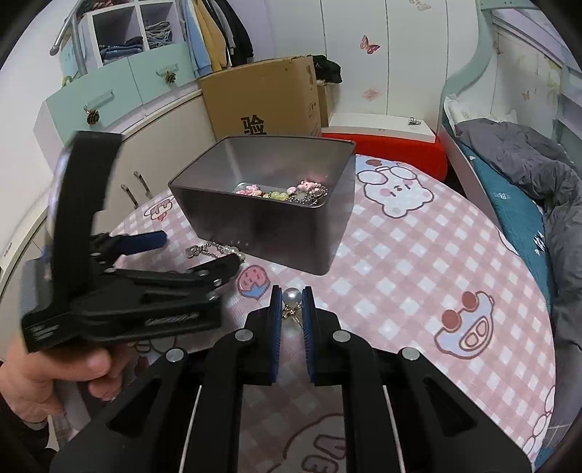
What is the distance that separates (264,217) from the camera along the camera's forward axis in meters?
0.15

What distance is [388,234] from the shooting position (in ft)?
0.61

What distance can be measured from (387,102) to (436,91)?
36.7cm

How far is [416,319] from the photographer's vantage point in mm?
132

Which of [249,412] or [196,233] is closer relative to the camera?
[249,412]

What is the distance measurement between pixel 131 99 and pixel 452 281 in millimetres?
1020

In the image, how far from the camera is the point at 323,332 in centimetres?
7.8

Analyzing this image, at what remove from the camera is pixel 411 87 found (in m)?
1.04

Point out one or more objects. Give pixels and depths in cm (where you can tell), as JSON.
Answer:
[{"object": "box", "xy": [269, 229], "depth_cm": 15.4}, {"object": "grey quilt", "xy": [527, 153]}, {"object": "pearl earring", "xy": [292, 297], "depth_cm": 12.6}]

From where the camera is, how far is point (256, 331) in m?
0.08

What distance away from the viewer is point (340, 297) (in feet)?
0.51

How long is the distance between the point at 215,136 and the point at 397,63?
3.861 ft

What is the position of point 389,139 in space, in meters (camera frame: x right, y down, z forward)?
(0.549, -0.538, 1.071)

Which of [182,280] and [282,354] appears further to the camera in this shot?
[282,354]

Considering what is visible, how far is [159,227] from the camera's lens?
0.803 feet

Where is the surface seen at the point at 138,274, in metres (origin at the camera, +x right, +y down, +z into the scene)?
(-0.084, 0.020, 0.103)

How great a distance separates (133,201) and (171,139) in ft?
0.97

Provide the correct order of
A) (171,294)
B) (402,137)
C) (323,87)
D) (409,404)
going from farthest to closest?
(402,137) > (323,87) > (171,294) > (409,404)
